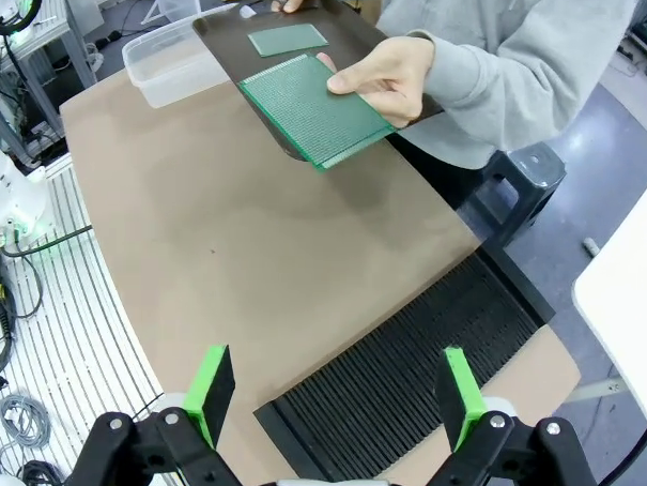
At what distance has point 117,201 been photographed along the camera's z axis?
674 millimetres

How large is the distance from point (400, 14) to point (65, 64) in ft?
7.515

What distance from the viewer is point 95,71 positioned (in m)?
2.018

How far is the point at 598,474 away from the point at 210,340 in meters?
1.688

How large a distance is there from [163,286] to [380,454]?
1.433 ft

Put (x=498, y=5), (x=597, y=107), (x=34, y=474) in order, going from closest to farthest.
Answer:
(x=498, y=5), (x=34, y=474), (x=597, y=107)

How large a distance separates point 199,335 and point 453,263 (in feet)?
1.461

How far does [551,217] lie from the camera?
1.706 metres

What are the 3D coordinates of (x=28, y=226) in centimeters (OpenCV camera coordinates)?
(-73.7, -4.4, 75.6)

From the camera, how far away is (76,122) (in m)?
0.761

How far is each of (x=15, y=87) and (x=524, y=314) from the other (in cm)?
267.8

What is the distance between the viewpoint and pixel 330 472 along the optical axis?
474mm

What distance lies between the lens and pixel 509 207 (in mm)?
1661

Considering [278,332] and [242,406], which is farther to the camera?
[278,332]

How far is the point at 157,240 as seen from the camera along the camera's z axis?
2.108ft

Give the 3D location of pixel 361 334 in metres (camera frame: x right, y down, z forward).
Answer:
(0.060, 0.143, 0.587)

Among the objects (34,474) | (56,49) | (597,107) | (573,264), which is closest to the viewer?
(34,474)

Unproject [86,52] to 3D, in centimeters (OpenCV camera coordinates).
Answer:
(-158.9, -127.3, 199.3)

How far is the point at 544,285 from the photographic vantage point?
154.4 centimetres

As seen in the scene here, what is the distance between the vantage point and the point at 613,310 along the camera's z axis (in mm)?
611

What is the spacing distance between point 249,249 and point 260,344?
16.2 cm

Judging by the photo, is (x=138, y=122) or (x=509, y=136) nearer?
(x=509, y=136)
